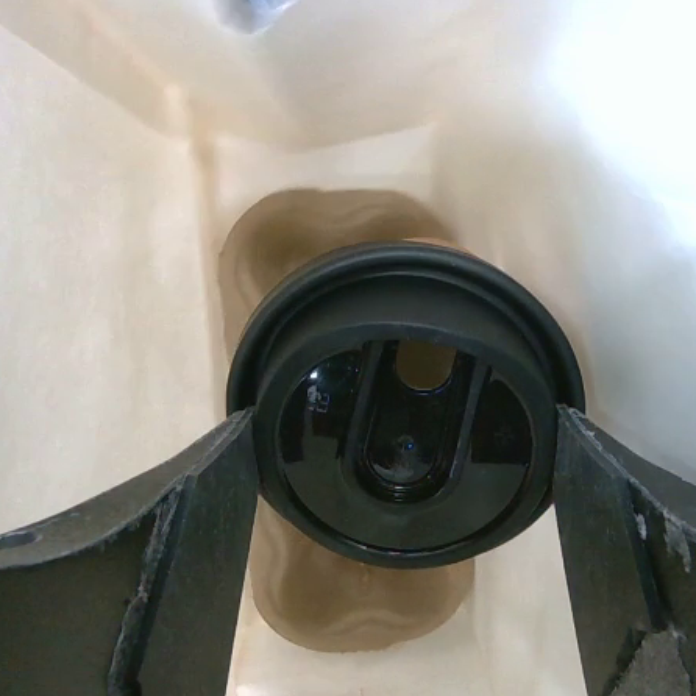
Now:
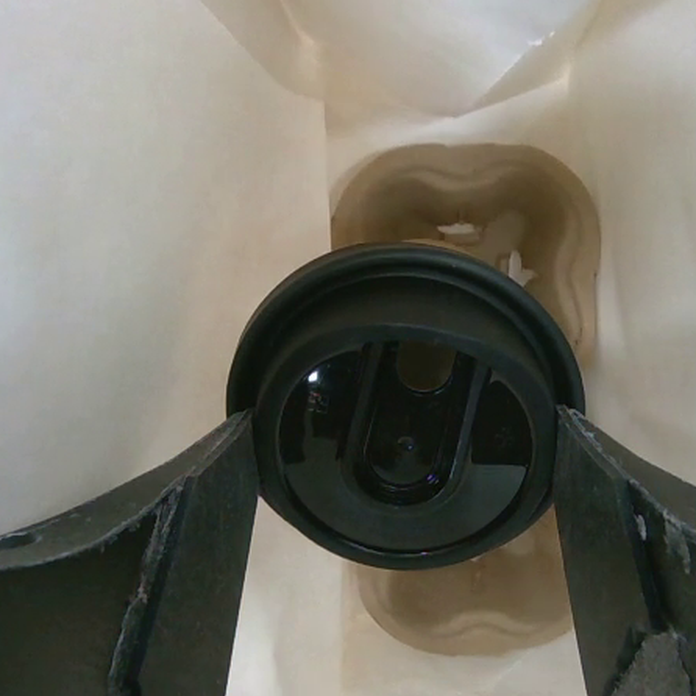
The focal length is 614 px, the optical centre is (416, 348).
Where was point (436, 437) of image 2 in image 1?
moved
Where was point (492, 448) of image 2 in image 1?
moved
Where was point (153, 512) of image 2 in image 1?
on the gripper
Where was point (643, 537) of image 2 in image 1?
on the gripper
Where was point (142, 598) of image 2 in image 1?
on the gripper
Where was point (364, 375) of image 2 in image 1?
moved
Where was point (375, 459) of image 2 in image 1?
moved
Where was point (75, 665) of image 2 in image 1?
on the gripper
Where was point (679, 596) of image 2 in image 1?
on the gripper
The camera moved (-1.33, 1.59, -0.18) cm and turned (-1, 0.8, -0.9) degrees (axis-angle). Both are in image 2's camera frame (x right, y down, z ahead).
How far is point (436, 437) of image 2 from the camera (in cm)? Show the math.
Same point in image 1: it moved, so can't triangulate
Depth: about 15.1 cm
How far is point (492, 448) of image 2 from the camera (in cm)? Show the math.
Same point in image 1: it moved, so can't triangulate
Depth: about 14.9 cm
